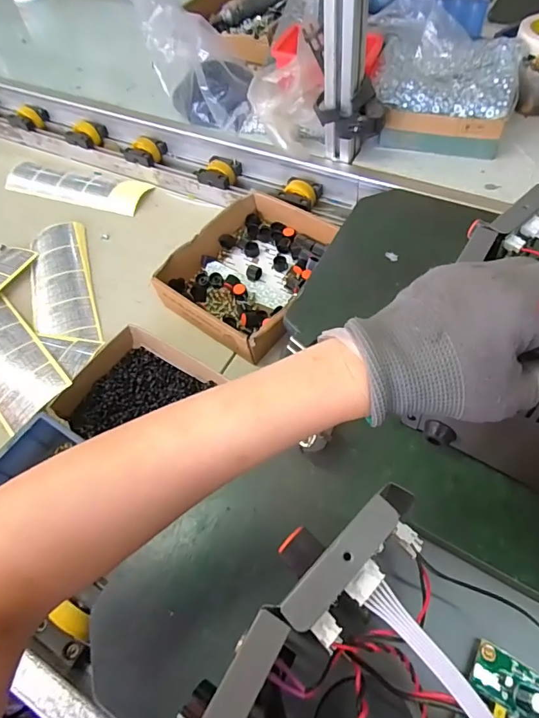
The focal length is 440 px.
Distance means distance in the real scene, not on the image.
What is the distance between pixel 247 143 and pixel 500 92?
36.7 centimetres

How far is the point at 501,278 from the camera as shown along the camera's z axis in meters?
0.209

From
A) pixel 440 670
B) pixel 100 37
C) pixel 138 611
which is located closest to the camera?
pixel 440 670

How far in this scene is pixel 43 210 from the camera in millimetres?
864

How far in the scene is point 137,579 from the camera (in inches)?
14.07

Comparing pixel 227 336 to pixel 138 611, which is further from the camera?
pixel 227 336

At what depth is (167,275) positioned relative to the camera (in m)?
0.598

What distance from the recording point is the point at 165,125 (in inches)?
29.30

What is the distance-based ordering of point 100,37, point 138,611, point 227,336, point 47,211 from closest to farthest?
point 138,611 < point 227,336 < point 47,211 < point 100,37

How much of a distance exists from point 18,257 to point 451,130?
2.173ft

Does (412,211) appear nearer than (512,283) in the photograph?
No

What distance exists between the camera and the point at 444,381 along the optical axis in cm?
21.2

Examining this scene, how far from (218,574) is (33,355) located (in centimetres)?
36.5

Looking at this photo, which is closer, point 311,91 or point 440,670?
point 440,670

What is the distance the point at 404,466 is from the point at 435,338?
195 millimetres

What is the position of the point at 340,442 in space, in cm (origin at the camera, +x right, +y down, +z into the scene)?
(6.4, 7.4, 39.8)

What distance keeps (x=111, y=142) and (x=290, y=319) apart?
1.853 feet

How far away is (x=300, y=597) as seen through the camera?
19.4 cm

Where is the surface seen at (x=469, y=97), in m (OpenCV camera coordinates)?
(0.267, -0.350, 0.556)

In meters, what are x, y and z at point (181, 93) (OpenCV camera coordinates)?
(-0.136, -0.414, 0.672)

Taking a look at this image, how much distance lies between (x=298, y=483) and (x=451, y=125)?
509 millimetres

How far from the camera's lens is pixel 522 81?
0.610m

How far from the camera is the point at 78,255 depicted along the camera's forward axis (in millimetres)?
695
